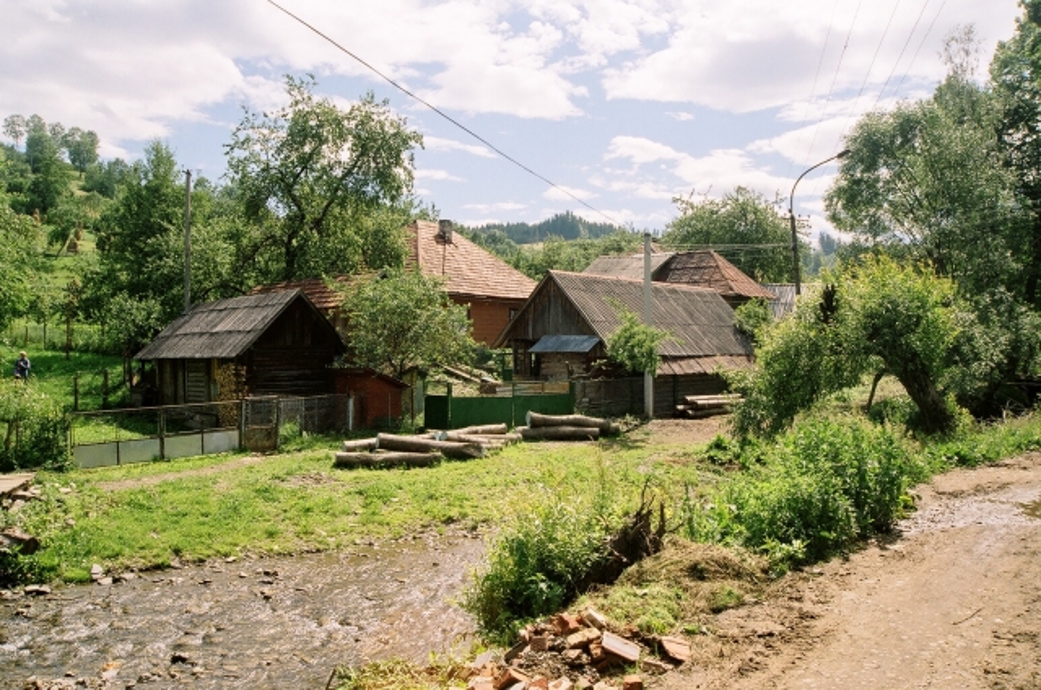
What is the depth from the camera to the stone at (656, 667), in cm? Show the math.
Edge pixels: (640, 660), (669, 670)
Real size across the view ≈ 28.0 cm
Size in the image = √((669 − 640)² + (670 − 660)²) = 31 px
Focal length ≈ 710 px
Distance = focal length × real size ÷ size in the image = 710 × 28.0 ÷ 31 = 641.3 cm
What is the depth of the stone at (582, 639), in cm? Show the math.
Edge pixels: (565, 647), (600, 632)
Real size across the view ≈ 36.0 cm
Size in the image = √((600 − 565)² + (647 − 632)²) = 38 px
Distance = focal length × real size ÷ size in the image = 710 × 36.0 ÷ 38 = 672.6 cm
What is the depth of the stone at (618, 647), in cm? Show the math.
Edge pixels: (600, 638), (640, 656)
Real size across the view ≈ 39.5 cm
Size in the image = √((640 − 600)² + (656 − 638)²) = 44 px
Distance = focal length × real size ÷ size in the image = 710 × 39.5 ÷ 44 = 637.4 cm
